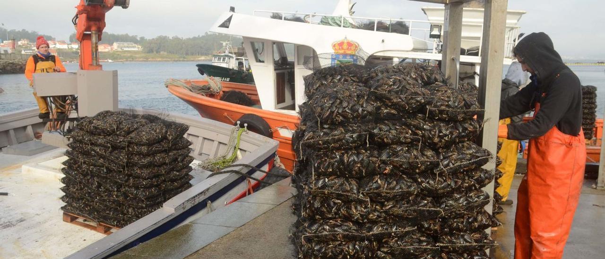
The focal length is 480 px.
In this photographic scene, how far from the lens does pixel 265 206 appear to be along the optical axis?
5.09m

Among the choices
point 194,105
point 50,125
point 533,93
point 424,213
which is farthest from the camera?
point 194,105

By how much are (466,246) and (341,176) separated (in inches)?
38.0

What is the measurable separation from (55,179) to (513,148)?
6.06 m

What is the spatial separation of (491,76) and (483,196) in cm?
83

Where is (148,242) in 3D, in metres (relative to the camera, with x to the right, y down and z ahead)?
(-1.33, 0.97, 4.14)

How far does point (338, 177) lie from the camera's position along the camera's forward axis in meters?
3.11

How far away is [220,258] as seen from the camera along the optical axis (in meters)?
3.74

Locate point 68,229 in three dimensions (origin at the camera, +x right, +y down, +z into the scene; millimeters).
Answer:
(-2599, 1115, 5344)

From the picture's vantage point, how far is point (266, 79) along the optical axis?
11.2 m

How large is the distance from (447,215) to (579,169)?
1.05 meters

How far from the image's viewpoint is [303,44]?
406 inches

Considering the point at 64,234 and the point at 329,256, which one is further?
the point at 64,234

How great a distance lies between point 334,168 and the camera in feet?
10.0

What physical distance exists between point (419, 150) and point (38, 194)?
5.36 m

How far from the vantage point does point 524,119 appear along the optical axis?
15.1 ft

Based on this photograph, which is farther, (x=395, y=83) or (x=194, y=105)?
(x=194, y=105)

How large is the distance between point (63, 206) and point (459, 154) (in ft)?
14.7

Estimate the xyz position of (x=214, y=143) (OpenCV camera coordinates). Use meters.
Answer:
(-1.51, 0.24, 8.27)

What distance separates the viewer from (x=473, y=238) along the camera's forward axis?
3232 millimetres

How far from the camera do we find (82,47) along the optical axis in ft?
23.8

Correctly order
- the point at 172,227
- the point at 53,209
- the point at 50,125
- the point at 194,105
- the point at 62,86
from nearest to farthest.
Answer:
the point at 172,227 → the point at 53,209 → the point at 62,86 → the point at 50,125 → the point at 194,105

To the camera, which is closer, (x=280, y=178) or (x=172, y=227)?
(x=172, y=227)
